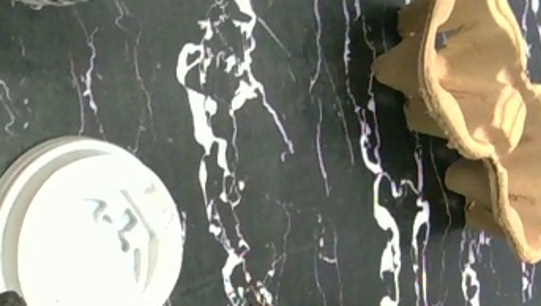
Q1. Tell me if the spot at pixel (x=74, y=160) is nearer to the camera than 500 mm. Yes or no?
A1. Yes.

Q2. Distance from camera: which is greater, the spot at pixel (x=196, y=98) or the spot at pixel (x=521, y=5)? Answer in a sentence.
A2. When the spot at pixel (x=196, y=98) and the spot at pixel (x=521, y=5) are compared by camera distance, the farther is the spot at pixel (x=521, y=5).

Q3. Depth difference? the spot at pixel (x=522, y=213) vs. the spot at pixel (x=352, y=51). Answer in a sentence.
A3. The additional distance from the camera to the spot at pixel (x=522, y=213), beyond the spot at pixel (x=352, y=51), is 99 mm.

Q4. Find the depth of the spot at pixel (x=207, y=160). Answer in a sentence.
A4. From the lens, the spot at pixel (x=207, y=160) is about 330 mm away.

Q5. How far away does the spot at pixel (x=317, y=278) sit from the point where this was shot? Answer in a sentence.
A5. The spot at pixel (x=317, y=278) lies at roughly 394 mm from the camera.

